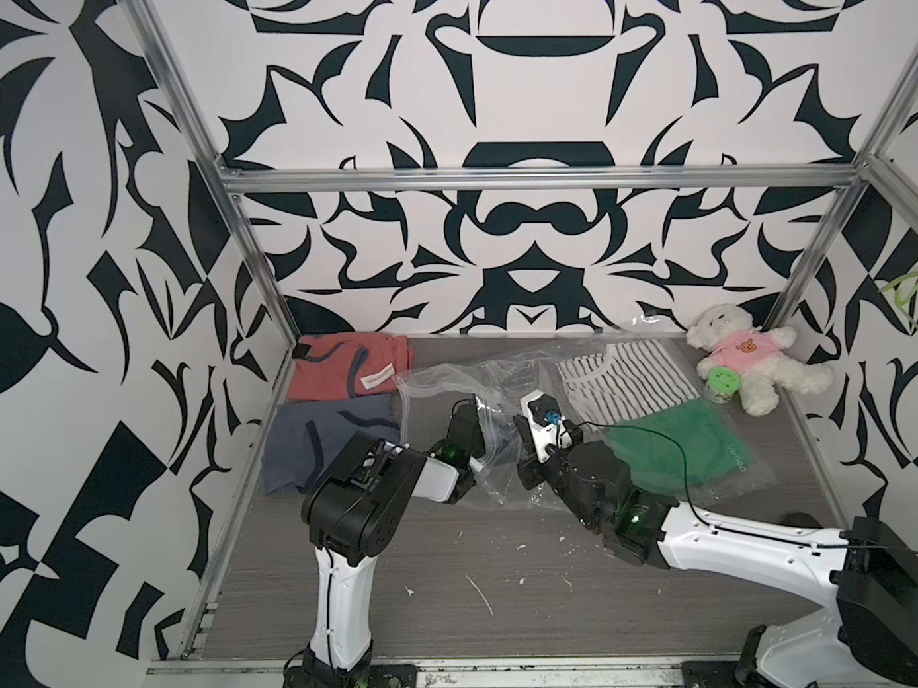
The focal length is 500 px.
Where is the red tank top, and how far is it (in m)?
(325, 367), 1.128 m
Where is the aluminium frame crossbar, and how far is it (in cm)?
(836, 174), 93.7 cm
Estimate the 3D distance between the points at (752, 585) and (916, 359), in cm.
57.4
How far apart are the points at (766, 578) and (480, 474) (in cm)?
44.5
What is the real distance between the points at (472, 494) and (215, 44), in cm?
133.2
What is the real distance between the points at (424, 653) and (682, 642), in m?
0.412
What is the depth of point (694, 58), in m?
0.801
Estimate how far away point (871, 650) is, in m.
0.441
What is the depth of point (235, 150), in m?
0.905
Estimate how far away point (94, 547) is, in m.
0.676
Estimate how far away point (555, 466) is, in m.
0.664
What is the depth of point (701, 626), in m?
0.824
